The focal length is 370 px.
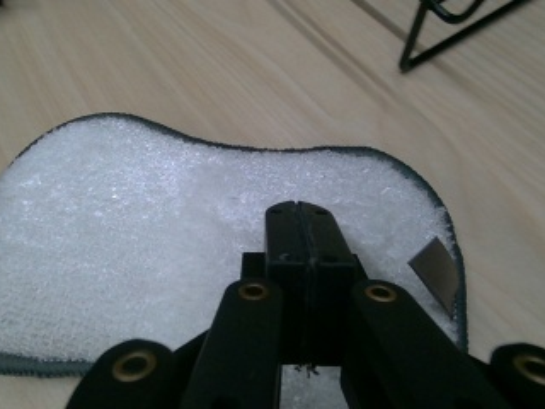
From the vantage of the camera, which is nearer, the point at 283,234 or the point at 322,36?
the point at 283,234

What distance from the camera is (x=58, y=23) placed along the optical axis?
193mm

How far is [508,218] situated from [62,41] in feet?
0.721

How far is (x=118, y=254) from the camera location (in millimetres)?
115

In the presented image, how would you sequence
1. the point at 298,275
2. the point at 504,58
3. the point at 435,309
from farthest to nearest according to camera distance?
1. the point at 504,58
2. the point at 435,309
3. the point at 298,275

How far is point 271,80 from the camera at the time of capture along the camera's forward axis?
170mm

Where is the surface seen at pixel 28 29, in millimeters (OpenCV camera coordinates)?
(-131, -93, 191)

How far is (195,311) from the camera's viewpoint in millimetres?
103

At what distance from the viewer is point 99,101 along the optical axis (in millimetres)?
168

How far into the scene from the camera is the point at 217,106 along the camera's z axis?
164mm

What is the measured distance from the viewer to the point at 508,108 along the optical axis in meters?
0.158

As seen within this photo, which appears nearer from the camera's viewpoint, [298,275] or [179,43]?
[298,275]

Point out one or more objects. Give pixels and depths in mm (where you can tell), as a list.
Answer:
- small grey fabric tag (436,271): 103 mm
- black wire rack (443,45)

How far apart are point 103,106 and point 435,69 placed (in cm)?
15.2

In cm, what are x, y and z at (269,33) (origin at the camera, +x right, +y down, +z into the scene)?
(-0.1, -8.5, 18.3)

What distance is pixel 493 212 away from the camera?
0.454ft

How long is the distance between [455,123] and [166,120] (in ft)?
0.403

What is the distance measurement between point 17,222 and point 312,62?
138 mm
